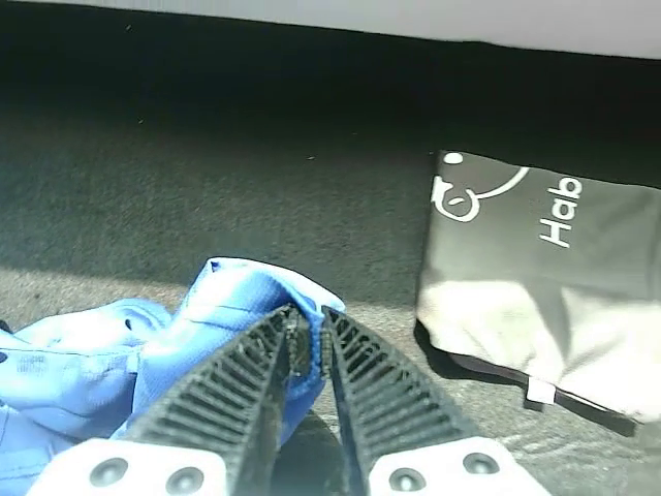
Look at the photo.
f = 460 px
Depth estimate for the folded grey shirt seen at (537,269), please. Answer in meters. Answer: Roughly 0.301 meters
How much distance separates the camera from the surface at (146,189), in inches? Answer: Roughly 13.4 inches
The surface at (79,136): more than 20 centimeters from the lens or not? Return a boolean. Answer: True
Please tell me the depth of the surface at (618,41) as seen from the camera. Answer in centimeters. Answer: Roughly 35.9 centimeters
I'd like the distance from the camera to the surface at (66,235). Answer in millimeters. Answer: Roughly 331 millimeters
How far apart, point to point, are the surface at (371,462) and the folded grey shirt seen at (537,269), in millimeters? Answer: Roughly 251 millimeters
